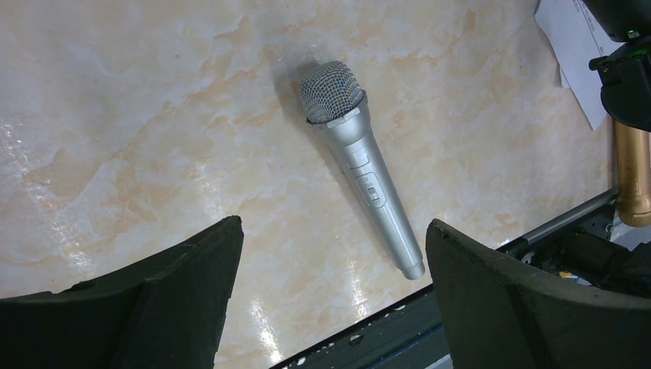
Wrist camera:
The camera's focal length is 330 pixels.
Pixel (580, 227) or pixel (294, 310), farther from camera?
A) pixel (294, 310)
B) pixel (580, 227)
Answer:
B) pixel (580, 227)
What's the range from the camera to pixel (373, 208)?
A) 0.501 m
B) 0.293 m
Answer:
B) 0.293 m
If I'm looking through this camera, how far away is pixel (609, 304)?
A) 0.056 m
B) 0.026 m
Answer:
A) 0.056 m
